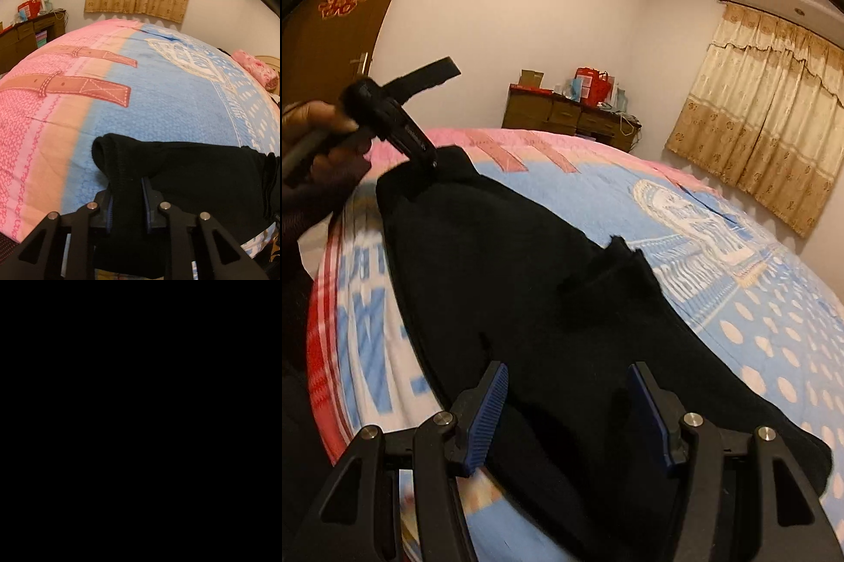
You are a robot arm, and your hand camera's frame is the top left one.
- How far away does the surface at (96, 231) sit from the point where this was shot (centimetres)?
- 5.9 centimetres.
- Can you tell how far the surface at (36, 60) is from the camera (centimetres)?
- 18.7 centimetres.
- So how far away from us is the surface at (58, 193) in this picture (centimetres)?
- 11.1 centimetres.
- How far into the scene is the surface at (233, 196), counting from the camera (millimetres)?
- 134 millimetres.
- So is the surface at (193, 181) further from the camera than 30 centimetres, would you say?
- No.
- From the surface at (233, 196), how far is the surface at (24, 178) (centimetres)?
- 26.6 centimetres.
